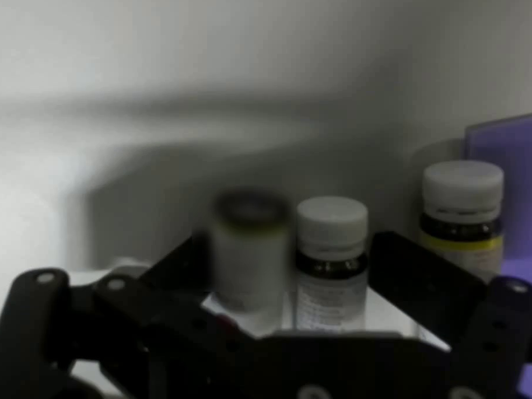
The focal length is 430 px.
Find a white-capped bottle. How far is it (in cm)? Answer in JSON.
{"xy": [332, 216], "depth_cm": 13.1}
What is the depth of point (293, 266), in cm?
14.8
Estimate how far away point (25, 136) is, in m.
0.14
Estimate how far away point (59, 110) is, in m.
0.13
